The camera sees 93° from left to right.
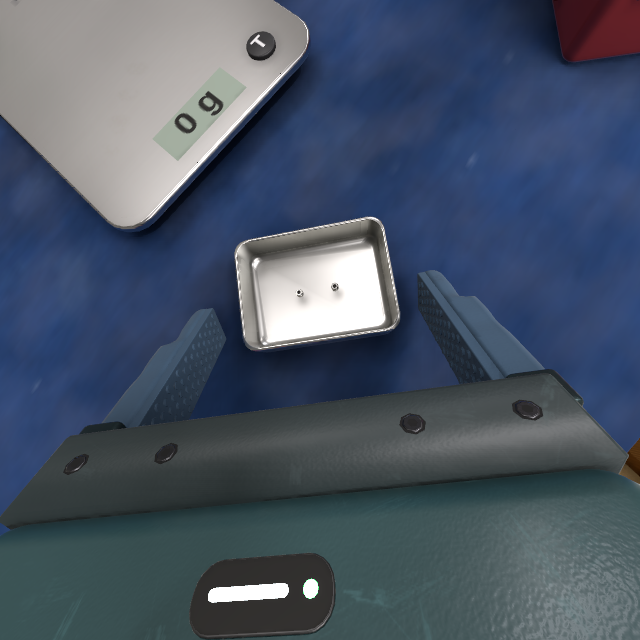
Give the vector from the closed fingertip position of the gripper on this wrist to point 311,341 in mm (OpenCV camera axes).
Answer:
(-2, 17, -4)

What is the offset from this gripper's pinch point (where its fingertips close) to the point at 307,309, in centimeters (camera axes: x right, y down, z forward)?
(-0.5, 0.0, 1.9)

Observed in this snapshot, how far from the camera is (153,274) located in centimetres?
18.9

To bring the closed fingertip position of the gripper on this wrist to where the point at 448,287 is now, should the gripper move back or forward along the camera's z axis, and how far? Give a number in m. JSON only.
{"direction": "back", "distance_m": 0.028}

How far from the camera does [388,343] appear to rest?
166mm

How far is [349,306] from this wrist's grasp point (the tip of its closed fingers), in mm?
25

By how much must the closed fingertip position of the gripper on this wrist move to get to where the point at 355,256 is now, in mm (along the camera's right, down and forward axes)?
(23, -30, 20)

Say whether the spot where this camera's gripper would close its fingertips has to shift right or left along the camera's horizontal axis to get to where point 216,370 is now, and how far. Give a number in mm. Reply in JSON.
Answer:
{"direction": "left", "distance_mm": 58}

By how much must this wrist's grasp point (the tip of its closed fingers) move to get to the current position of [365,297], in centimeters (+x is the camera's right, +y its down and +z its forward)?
(2.8, -0.7, 1.6)

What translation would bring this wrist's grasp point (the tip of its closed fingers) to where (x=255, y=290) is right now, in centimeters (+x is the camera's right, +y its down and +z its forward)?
(-3.5, -1.1, 2.4)

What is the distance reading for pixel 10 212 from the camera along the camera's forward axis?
210 millimetres

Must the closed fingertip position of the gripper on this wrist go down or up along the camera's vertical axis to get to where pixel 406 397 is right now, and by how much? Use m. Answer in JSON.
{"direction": "down", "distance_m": 0.022}

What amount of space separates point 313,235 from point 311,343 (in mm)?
59

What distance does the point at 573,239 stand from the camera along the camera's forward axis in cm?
16.2

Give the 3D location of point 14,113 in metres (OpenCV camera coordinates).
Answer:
(-0.201, -0.136, 0.199)

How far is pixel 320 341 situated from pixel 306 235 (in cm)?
5.8

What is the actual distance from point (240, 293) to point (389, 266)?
7.7 cm

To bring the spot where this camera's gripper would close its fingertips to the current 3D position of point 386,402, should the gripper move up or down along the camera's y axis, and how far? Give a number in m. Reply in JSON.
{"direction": "down", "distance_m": 0.023}

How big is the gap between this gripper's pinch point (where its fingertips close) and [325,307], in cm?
1.9

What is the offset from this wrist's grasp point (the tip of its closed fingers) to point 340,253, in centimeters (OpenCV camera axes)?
(1.4, -3.2, 2.2)
